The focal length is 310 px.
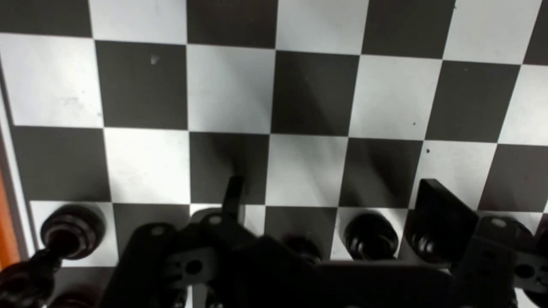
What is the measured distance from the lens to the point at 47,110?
5.82 inches

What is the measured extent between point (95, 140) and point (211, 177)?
0.193 feet

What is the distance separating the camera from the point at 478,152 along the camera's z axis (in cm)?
16.6

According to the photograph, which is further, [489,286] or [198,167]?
[198,167]

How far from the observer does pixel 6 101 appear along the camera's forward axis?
145 millimetres

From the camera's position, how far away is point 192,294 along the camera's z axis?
0.621ft

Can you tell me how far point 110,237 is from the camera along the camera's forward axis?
17.5cm

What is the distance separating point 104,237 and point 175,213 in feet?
0.140

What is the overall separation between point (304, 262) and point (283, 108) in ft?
0.279

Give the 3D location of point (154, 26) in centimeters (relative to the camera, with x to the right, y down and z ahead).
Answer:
(-5.3, -5.6, 13.8)

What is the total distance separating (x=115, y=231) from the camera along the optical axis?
0.569 ft

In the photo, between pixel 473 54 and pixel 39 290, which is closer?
pixel 39 290

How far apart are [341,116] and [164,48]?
89 millimetres

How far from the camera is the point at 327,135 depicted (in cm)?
15.9

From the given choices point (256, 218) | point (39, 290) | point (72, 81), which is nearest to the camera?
point (39, 290)

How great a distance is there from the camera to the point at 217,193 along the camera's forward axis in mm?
168

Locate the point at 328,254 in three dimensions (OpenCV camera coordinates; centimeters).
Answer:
(3.1, 5.8, 18.3)

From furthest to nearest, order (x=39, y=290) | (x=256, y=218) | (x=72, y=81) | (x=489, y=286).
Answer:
1. (x=256, y=218)
2. (x=72, y=81)
3. (x=39, y=290)
4. (x=489, y=286)

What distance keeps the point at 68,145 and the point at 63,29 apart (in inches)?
2.11

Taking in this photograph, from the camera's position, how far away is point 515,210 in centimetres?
17.8

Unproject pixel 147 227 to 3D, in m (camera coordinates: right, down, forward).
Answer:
(-0.042, 0.024, 0.104)

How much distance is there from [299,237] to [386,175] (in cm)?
5.9

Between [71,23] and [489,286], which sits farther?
[71,23]
